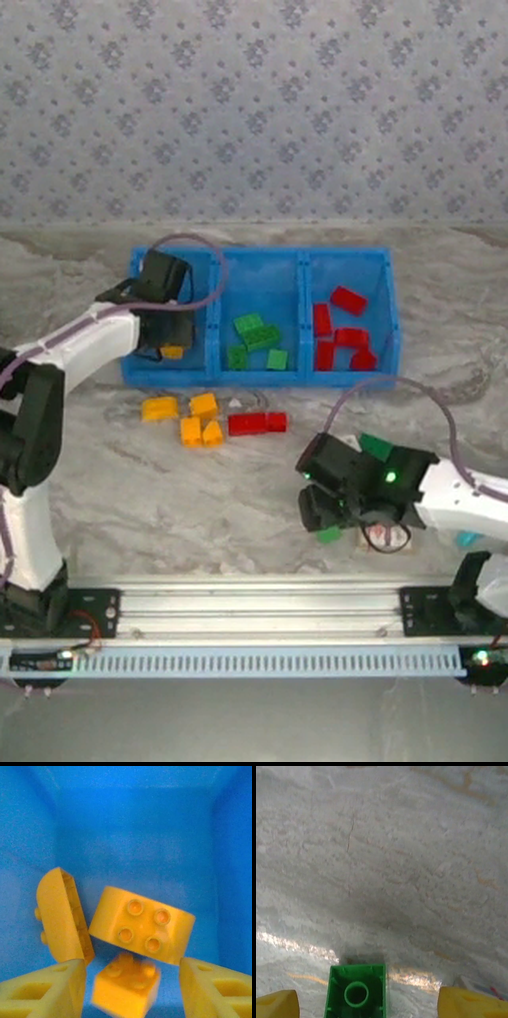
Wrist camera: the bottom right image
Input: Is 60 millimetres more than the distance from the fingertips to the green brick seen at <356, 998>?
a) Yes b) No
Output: a
